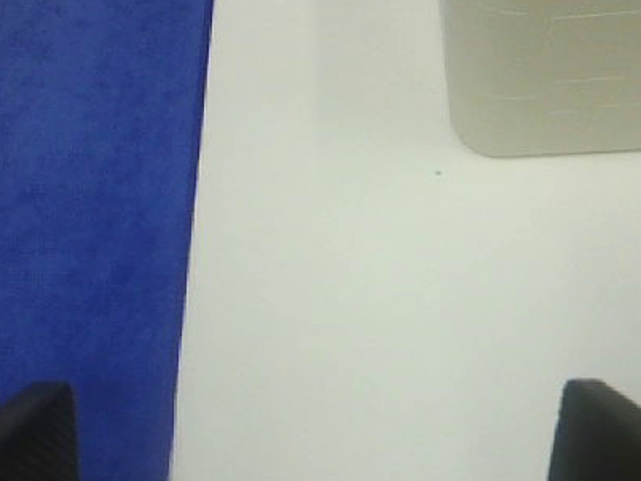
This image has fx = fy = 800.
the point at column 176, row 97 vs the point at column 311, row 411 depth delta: 4.6 inches
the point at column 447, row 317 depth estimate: 17.3 inches
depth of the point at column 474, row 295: 17.6 inches
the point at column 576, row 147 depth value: 18.8 inches
